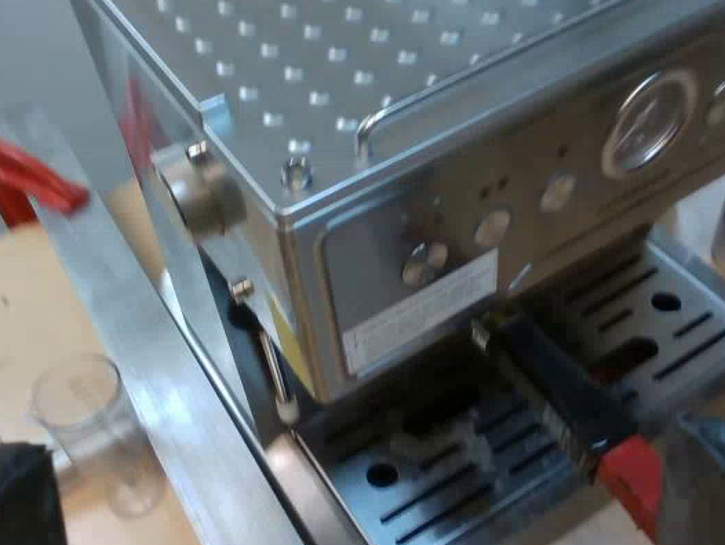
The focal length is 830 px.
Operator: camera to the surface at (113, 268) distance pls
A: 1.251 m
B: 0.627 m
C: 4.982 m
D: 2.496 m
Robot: B: 0.627 m
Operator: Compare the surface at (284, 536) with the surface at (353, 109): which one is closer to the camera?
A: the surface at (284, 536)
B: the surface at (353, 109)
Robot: B: the surface at (353, 109)
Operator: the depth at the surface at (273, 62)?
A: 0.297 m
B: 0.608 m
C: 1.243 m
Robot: A: 0.297 m
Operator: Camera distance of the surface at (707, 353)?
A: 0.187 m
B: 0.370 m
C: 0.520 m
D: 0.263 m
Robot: C: 0.520 m
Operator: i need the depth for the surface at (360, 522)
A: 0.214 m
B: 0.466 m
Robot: B: 0.466 m
